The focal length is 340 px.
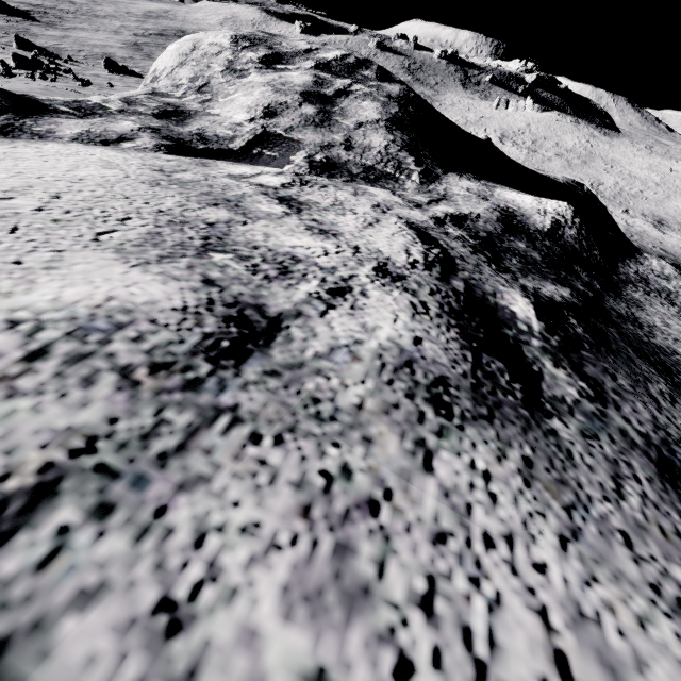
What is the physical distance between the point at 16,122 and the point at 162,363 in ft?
10.2

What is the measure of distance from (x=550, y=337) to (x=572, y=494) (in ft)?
2.27

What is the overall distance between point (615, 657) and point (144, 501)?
78 centimetres

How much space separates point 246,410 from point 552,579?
0.66 m

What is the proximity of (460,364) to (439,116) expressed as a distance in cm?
493

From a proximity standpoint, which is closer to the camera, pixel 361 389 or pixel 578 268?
pixel 361 389

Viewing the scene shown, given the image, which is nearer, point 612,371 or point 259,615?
point 259,615

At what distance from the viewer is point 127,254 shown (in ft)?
3.52

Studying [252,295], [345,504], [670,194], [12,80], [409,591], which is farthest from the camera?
[670,194]

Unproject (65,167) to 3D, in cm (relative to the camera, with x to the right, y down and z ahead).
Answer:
(-138, -86, 170)

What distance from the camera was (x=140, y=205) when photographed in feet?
4.81

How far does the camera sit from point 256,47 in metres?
4.65

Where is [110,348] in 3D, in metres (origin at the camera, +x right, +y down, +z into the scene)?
(-0.51, 0.02, 0.75)

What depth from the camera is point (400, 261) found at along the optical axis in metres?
1.46

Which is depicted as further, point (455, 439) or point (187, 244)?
point (187, 244)

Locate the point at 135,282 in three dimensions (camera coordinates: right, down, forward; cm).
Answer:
(-57, -16, 95)

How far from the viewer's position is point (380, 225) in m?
1.78

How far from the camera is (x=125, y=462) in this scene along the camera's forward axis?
58cm

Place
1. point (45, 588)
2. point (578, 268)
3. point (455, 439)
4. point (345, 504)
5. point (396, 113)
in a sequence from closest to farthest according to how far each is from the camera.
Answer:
point (45, 588) → point (345, 504) → point (455, 439) → point (578, 268) → point (396, 113)

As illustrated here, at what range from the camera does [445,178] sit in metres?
3.31

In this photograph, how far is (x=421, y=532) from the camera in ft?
2.02

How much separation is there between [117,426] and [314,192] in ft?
5.79

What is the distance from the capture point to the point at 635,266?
284 cm
